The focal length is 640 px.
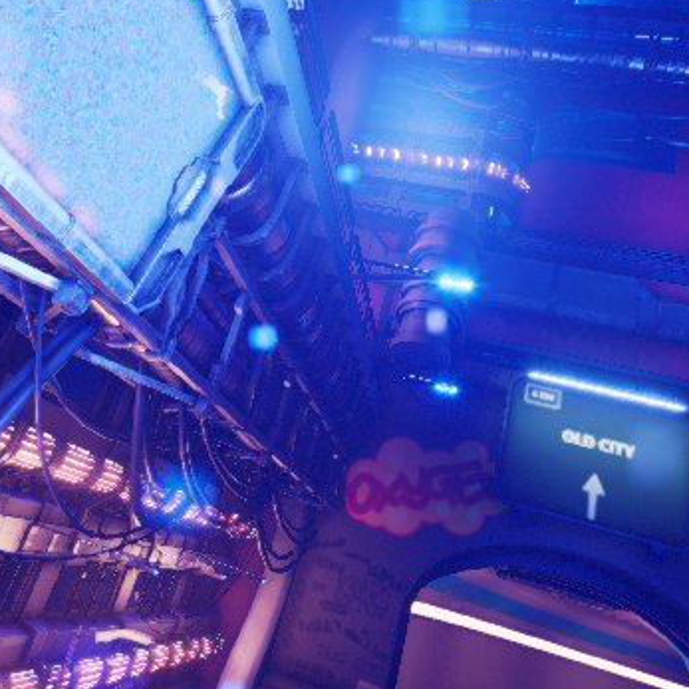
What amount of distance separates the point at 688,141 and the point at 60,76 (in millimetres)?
44946

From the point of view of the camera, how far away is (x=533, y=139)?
48.5 metres

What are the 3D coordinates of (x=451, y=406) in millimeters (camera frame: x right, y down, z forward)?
(4798, 2541, 30048)

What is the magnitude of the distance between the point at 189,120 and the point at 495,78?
4657cm

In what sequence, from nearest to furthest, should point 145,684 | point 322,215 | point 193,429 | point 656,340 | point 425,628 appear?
point 322,215
point 193,429
point 145,684
point 656,340
point 425,628

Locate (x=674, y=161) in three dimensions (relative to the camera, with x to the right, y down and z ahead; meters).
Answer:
(23.33, -13.22, 44.88)

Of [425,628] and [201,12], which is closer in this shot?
[201,12]

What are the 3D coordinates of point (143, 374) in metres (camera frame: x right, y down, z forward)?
(-3.53, 0.45, 11.15)

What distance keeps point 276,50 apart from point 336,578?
23822 millimetres

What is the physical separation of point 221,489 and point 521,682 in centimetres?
3690

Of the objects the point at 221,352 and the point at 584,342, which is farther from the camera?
the point at 584,342

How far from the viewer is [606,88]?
42.7 m

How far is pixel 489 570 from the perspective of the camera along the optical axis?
135ft

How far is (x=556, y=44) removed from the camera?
4207cm

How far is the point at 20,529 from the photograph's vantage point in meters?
14.2

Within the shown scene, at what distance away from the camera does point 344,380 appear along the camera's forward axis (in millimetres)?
21719

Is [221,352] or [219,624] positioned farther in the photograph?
[219,624]

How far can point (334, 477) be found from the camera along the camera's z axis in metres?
28.5

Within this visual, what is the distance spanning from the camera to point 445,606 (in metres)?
43.4

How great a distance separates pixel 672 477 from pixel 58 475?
77.4ft

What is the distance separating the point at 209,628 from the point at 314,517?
21.2 feet

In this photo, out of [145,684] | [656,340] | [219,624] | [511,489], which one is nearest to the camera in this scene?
[145,684]

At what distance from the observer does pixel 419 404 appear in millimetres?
30231
